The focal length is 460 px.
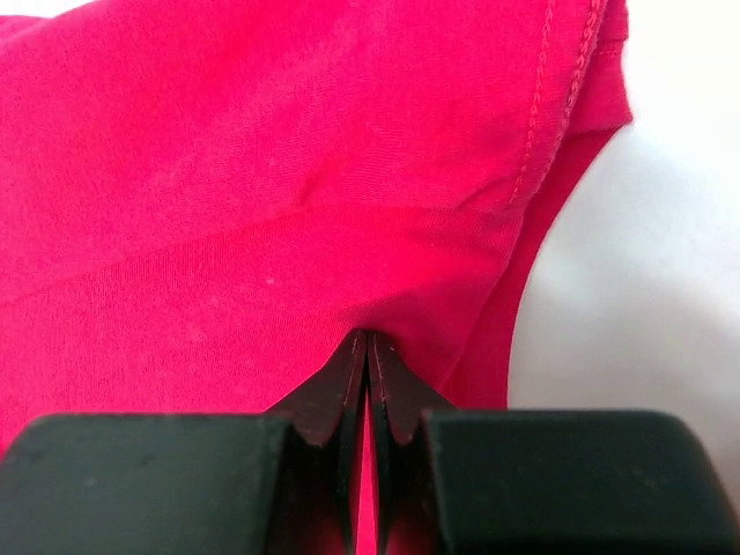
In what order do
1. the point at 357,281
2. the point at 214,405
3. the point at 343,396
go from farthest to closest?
the point at 214,405 > the point at 357,281 > the point at 343,396

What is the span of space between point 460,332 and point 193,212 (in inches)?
3.53

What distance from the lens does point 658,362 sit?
139mm

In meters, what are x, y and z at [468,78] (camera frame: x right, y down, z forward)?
(0.027, -0.052, 0.118)

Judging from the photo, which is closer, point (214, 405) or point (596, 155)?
point (596, 155)

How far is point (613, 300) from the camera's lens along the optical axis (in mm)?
136

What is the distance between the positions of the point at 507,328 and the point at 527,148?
0.180ft

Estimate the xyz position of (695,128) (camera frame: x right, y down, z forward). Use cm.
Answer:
(8.6, -3.8, 11.7)

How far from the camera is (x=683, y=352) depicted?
0.136m

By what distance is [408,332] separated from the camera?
0.141 m

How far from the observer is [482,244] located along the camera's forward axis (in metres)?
0.130

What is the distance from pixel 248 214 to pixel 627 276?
11.3cm

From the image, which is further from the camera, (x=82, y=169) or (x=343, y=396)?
(x=82, y=169)

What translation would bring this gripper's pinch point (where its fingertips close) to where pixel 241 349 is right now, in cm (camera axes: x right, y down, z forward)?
(-4.1, 0.4, 0.0)

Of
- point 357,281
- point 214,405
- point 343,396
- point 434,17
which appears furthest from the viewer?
point 214,405

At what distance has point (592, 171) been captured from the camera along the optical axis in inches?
5.00

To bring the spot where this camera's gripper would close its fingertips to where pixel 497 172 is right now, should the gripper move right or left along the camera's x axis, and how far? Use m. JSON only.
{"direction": "right", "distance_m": 0.036}

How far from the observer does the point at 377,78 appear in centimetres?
12.0

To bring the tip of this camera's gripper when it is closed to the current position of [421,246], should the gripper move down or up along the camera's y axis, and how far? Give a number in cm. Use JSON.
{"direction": "up", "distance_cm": 2.9}

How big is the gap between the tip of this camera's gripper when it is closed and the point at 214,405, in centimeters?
5.9

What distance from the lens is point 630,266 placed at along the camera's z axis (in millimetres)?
132

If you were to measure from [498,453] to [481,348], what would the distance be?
11.8 cm

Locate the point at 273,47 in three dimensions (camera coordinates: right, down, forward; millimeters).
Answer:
(-26, -64, 126)

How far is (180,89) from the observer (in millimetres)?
132

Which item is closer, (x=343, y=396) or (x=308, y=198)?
(x=343, y=396)

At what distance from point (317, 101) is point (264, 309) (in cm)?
6.5

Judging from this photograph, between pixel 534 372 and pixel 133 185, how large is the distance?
0.140 metres
